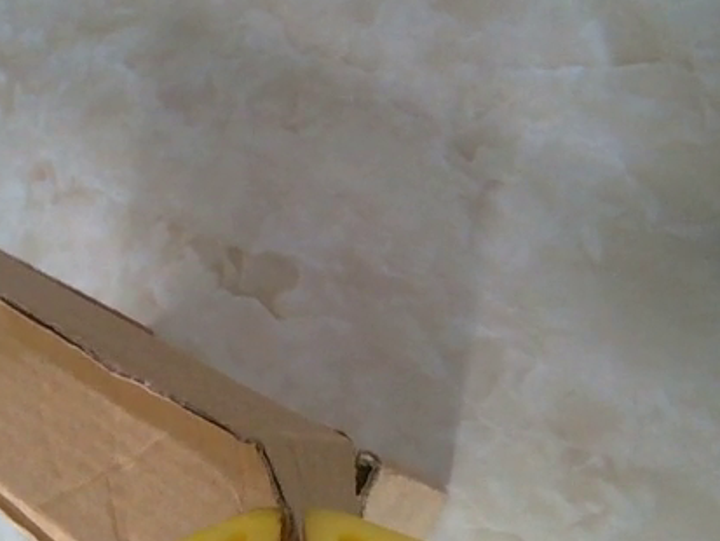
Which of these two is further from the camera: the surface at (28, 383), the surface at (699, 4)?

surface at (699, 4)

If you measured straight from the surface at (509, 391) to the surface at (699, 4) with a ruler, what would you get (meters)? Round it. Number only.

0.19

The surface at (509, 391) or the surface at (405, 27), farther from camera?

surface at (405, 27)

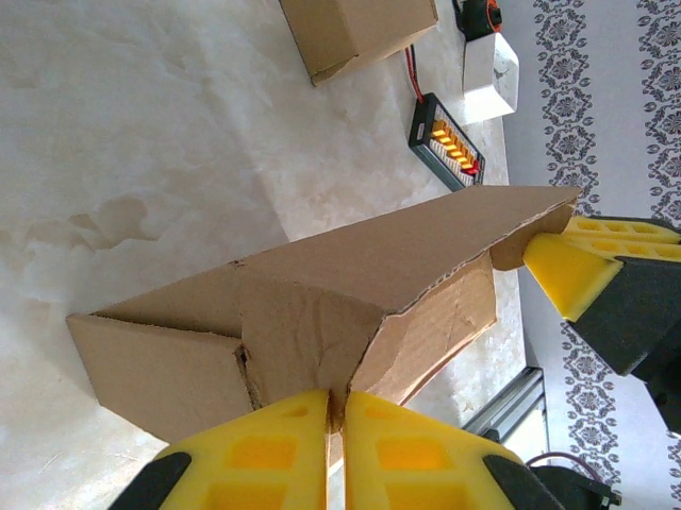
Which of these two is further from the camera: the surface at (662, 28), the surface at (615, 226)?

surface at (662, 28)

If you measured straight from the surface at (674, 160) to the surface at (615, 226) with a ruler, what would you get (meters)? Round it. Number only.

0.52

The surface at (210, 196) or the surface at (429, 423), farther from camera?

surface at (210, 196)

